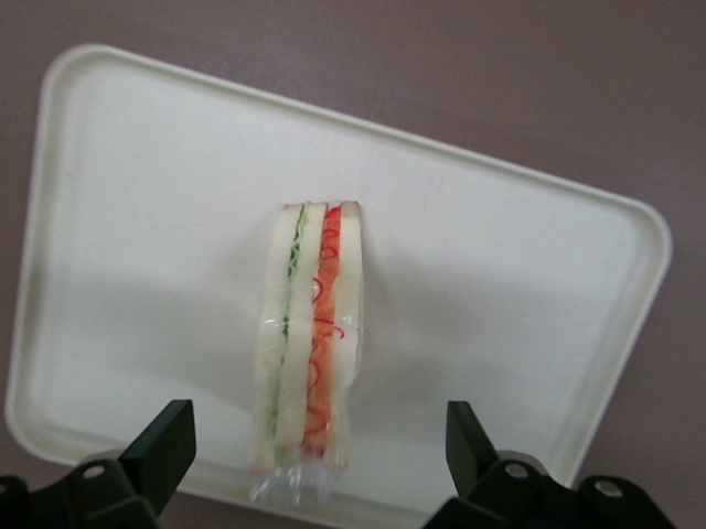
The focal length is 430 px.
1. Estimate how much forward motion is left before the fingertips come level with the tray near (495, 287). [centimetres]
About 11.5 centimetres, forward only.
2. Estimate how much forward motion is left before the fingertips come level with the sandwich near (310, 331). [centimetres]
About 4.9 centimetres, forward only.
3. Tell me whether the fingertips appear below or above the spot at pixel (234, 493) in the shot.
The fingertips appear above the spot at pixel (234, 493) in the shot.
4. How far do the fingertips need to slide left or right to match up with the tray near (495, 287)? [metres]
Looks like 0.102 metres to the right.
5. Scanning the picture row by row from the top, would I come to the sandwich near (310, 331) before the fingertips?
Yes.
